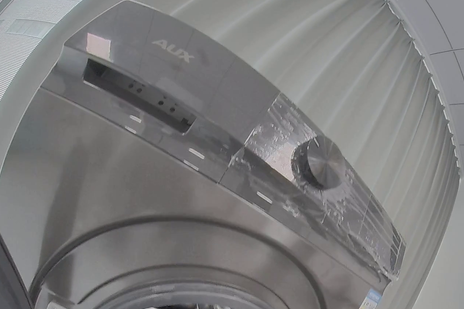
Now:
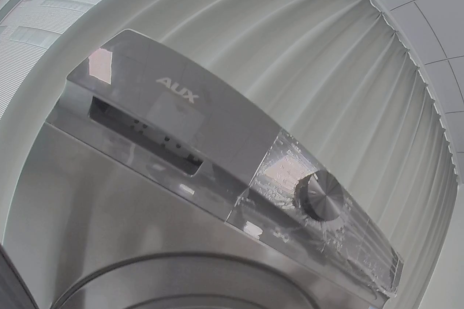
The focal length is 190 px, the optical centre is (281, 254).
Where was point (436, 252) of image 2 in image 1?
[436, 244]
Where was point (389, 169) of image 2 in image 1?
[391, 157]
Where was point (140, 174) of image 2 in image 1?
[130, 132]
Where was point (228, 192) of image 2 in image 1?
[222, 151]
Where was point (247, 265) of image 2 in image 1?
[241, 233]
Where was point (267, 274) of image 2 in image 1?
[262, 245]
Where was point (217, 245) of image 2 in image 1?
[209, 209]
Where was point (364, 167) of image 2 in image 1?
[366, 153]
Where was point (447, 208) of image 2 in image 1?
[449, 200]
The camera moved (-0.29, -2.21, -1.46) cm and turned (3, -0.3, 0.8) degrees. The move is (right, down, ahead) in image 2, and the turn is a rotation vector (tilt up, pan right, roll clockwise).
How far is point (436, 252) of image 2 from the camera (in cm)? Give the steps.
Same point in image 1: (436, 244)
Lens distortion: too large to triangulate
Estimated depth ~ 186.9 cm
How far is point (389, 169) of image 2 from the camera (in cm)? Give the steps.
Same point in image 1: (391, 157)
Lens distortion: too large to triangulate
Estimated depth ~ 107.0 cm
